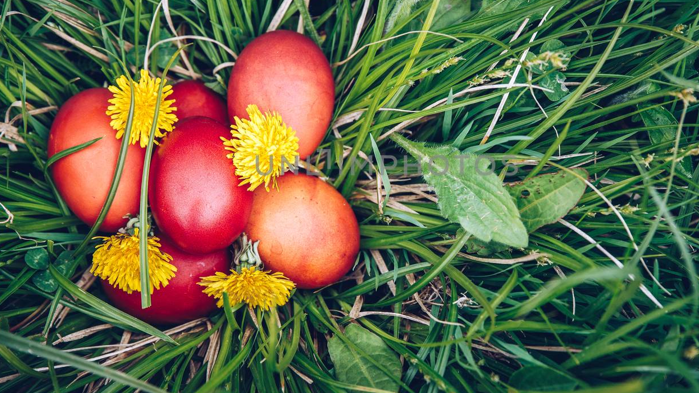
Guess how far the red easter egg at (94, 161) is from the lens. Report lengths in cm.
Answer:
22.6cm
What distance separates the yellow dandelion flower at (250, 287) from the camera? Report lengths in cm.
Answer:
22.4cm
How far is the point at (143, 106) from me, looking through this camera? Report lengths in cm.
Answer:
22.7cm
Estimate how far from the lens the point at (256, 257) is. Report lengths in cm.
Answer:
23.2cm
